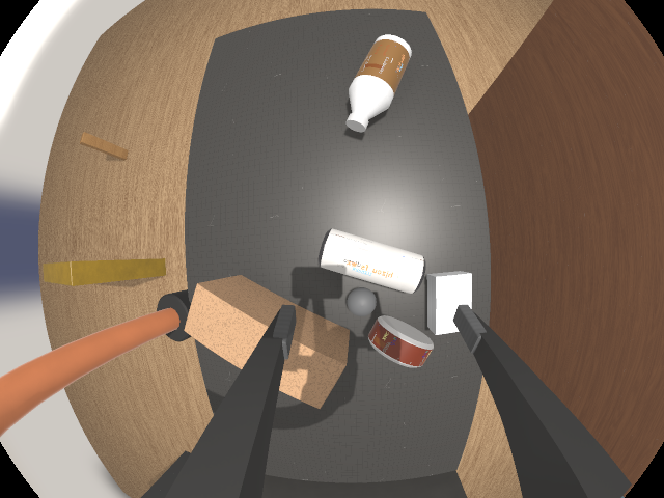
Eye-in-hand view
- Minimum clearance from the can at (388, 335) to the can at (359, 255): 3.9 cm
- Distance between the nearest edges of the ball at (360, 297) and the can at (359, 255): 1.1 cm
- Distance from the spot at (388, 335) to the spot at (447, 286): 10.3 cm
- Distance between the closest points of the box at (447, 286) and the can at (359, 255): 1.8 cm
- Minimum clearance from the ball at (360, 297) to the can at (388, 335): 1.1 cm
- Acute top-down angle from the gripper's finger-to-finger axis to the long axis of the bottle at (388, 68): 69 degrees
